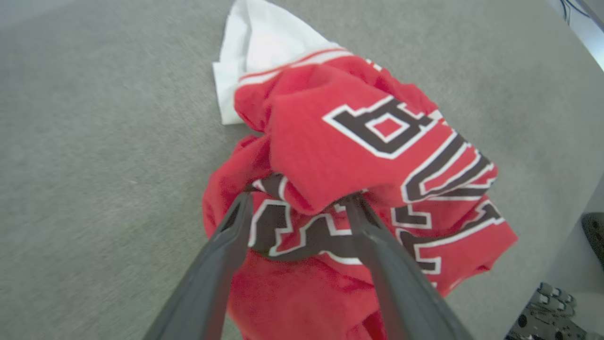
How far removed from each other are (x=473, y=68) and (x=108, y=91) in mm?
349

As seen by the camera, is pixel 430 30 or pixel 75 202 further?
pixel 430 30

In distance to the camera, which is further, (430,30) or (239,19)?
(430,30)

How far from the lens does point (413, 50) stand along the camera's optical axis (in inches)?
9.15

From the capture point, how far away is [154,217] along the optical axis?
159mm

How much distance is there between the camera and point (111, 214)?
0.515 ft

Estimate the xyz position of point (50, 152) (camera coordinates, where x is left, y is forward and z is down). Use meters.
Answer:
(0.190, 0.165, -0.011)

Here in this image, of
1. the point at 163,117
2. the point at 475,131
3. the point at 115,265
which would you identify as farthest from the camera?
the point at 475,131

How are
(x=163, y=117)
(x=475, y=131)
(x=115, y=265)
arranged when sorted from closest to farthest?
(x=115, y=265) → (x=163, y=117) → (x=475, y=131)

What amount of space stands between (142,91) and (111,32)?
81 millimetres

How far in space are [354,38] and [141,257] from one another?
25.9cm

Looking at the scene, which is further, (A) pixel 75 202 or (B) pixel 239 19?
(B) pixel 239 19

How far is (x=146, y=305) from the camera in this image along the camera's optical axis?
145mm

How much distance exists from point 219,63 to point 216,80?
17 mm

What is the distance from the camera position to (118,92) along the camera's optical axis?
7.28 inches

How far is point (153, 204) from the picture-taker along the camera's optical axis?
161 millimetres

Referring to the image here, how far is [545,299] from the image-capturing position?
19.9 centimetres

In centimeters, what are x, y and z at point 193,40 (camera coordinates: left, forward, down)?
(9.9, 20.9, -11.6)

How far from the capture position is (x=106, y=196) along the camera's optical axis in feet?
0.52

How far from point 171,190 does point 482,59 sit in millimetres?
333

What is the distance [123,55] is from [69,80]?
0.05 m

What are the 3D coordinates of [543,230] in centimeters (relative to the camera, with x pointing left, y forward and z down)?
(-23.4, 21.1, 6.2)

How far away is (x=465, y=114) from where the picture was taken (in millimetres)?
220
